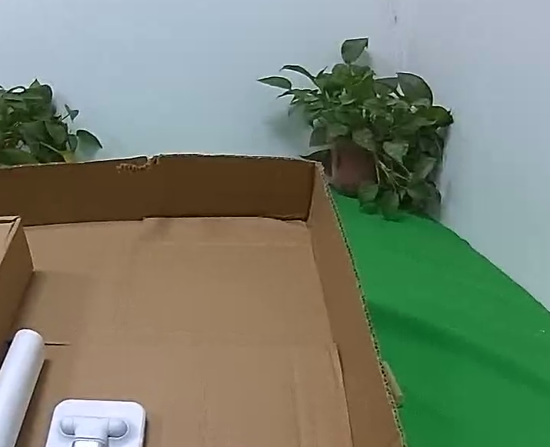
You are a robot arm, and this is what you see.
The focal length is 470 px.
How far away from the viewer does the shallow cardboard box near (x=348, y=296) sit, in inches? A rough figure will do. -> Maybe 14 in.
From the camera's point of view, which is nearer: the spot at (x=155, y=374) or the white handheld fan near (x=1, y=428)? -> The white handheld fan near (x=1, y=428), I think.
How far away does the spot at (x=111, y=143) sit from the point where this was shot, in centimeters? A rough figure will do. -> 127 cm or so.
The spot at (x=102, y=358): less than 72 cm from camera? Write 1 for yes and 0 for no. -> 1
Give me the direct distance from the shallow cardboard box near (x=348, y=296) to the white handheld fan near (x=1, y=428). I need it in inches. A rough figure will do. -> It's about 10 in.
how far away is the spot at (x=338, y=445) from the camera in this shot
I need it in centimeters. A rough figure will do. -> Depth: 28 cm.
